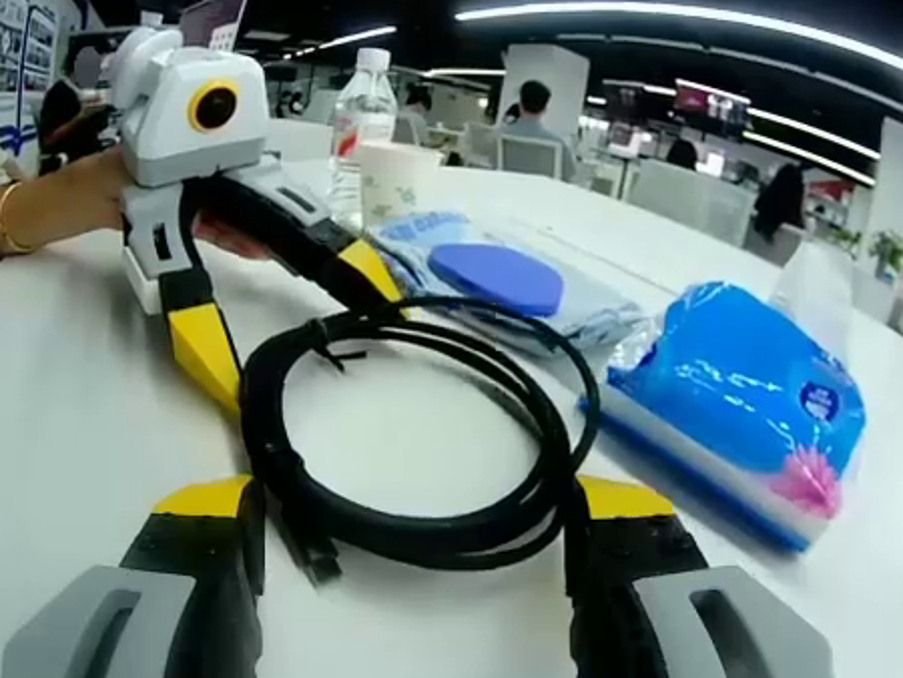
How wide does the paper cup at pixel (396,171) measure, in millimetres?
About 59 millimeters
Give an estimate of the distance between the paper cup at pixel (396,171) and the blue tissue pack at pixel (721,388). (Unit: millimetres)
About 290 millimeters
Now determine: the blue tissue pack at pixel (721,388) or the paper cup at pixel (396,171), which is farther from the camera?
The paper cup
